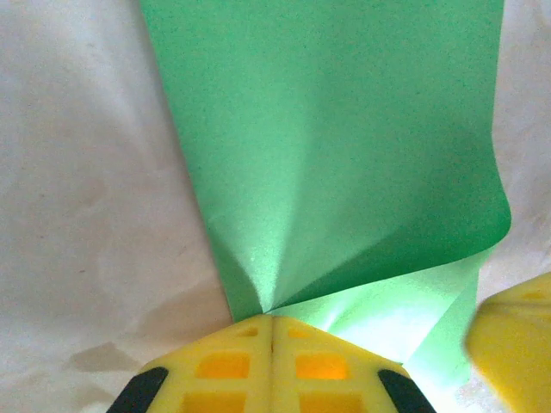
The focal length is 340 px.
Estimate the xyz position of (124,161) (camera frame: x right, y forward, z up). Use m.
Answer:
(-0.028, 0.065, 0.009)

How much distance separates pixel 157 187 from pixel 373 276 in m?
0.07

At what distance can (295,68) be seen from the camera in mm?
74

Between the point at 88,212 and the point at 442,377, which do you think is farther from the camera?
the point at 442,377

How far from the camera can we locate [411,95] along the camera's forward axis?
90 millimetres

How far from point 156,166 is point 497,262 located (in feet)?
0.46

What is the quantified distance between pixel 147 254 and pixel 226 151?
0.03 metres

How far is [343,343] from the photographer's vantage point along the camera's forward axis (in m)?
0.07

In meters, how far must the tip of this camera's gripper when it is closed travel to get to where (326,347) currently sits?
0.03

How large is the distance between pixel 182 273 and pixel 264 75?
0.05 meters

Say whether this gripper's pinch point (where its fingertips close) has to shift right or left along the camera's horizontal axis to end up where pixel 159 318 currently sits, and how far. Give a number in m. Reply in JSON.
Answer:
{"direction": "left", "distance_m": 0.026}

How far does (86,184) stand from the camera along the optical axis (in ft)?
0.21

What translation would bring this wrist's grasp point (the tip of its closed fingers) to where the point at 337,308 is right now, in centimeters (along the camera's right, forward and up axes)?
(2.0, 1.1, 0.4)

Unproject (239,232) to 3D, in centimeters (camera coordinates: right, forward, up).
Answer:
(-0.7, 8.0, -0.6)

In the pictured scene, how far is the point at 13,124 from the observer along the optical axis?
55 millimetres

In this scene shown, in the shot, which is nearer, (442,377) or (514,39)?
(514,39)

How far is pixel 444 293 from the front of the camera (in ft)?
0.42

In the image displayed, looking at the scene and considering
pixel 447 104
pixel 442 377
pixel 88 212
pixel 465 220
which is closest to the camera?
pixel 88 212

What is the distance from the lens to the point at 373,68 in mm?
82

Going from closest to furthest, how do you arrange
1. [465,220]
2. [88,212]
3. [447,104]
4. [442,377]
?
[88,212] → [447,104] → [465,220] → [442,377]

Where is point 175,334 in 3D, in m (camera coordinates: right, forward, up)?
(-0.023, 0.082, -0.030)

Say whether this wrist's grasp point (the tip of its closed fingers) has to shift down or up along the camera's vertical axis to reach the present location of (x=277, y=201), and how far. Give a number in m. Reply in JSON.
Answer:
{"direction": "up", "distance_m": 0.036}

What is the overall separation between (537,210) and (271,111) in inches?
5.15

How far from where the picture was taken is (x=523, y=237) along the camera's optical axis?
14.2cm

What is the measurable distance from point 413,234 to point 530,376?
4.7cm

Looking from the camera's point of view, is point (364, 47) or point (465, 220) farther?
point (465, 220)

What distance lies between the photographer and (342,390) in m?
0.06
